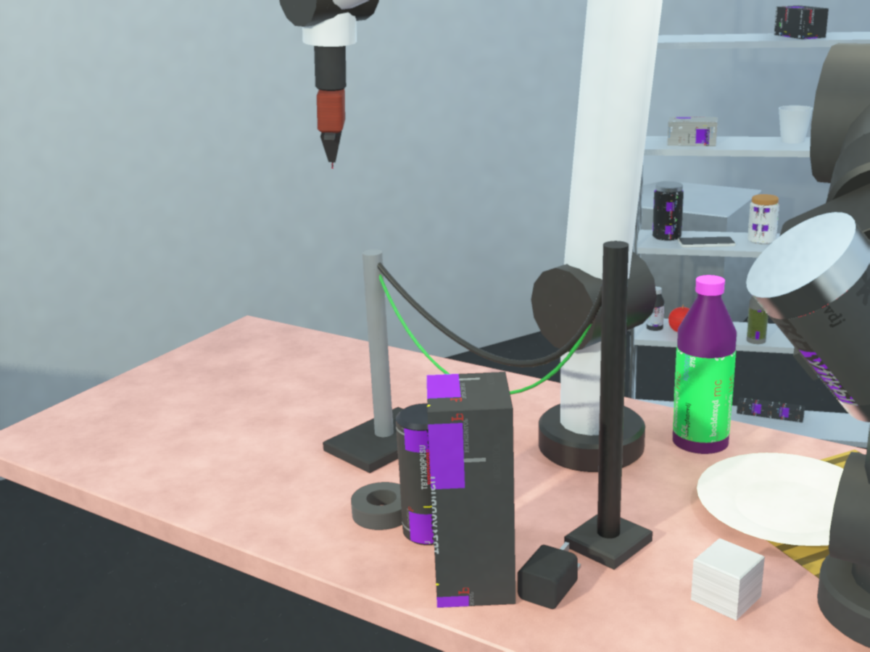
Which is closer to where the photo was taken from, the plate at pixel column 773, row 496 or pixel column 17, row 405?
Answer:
The plate at pixel column 773, row 496
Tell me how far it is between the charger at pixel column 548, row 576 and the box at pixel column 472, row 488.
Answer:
Approximately 11.0 centimeters
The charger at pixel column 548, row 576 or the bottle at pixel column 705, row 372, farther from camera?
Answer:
The bottle
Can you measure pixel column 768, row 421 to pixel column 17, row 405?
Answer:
Approximately 216.6 centimeters
